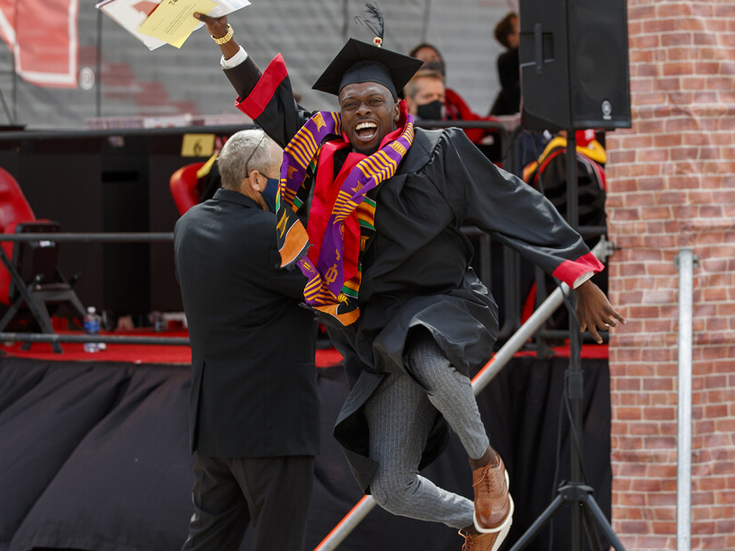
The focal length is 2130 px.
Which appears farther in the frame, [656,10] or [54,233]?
[54,233]

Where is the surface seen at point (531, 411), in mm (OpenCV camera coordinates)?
(776, 644, 10077)

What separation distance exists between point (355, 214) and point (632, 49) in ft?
9.43

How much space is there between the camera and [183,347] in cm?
1236

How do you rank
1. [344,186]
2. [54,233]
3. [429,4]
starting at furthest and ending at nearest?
1. [429,4]
2. [54,233]
3. [344,186]

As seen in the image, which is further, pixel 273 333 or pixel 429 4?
pixel 429 4

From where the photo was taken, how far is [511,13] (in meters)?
16.6

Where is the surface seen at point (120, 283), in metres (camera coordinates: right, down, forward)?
(-1.73, 0.06, 14.91)

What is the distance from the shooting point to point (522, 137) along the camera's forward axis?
42.1 ft

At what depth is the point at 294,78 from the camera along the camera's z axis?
2062cm

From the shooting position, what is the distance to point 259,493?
7.00m

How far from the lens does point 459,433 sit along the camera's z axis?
245 inches

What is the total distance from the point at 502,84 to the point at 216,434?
963 cm

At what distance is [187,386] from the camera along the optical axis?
1007 centimetres

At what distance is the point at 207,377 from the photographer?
23.4ft

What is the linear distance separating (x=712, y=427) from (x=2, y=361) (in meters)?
4.39

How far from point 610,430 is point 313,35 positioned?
465 inches

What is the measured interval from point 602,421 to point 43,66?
34.2 ft

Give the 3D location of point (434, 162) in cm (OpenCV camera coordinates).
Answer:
(19, -32, 607)

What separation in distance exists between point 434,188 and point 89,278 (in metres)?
8.72

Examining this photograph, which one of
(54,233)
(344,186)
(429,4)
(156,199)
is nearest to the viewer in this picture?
(344,186)

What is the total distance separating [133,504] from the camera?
9.24 meters
